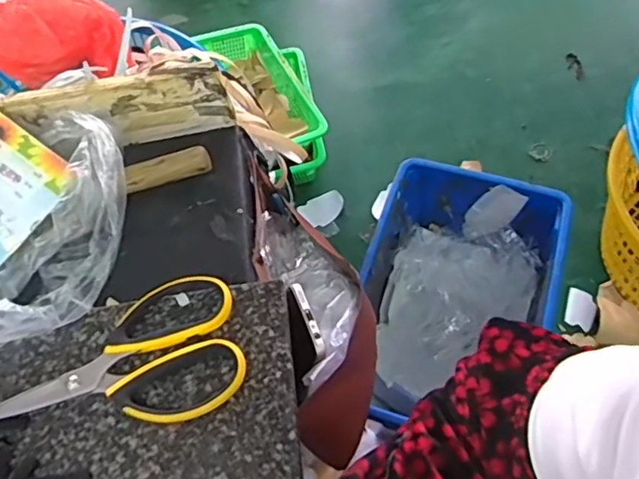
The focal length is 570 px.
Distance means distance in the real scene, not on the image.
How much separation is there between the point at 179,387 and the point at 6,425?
0.437ft

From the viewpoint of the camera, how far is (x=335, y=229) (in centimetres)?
133.1

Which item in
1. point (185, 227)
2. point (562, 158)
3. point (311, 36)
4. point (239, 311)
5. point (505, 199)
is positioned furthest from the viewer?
point (311, 36)

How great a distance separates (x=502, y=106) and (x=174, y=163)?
1.039m

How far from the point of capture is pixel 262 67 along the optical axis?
4.562 ft

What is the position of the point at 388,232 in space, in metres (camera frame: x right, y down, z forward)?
(0.109, -0.012, 0.869)

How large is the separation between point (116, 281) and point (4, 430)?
135 millimetres

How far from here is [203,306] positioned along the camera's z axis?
1.613ft

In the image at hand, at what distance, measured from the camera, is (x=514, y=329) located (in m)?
0.388

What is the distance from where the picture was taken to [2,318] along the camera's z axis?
0.482 metres

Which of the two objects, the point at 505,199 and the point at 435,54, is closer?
the point at 505,199

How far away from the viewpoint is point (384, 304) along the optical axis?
0.945 meters

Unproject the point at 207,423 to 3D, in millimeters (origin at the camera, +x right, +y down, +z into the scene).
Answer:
(-82, 137, 451)

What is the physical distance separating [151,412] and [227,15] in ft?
4.880

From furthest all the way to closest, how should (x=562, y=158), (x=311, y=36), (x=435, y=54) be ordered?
1. (x=311, y=36)
2. (x=435, y=54)
3. (x=562, y=158)

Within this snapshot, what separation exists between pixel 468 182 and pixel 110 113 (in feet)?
1.700

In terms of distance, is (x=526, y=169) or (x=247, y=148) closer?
(x=247, y=148)

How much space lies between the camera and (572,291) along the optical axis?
1167 millimetres

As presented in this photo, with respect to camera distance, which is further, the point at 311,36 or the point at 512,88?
the point at 311,36

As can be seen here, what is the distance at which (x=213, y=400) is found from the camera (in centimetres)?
45.6

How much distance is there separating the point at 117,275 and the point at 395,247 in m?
0.474

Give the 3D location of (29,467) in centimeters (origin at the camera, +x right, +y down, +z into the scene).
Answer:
(-21.1, 16.5, 45.4)
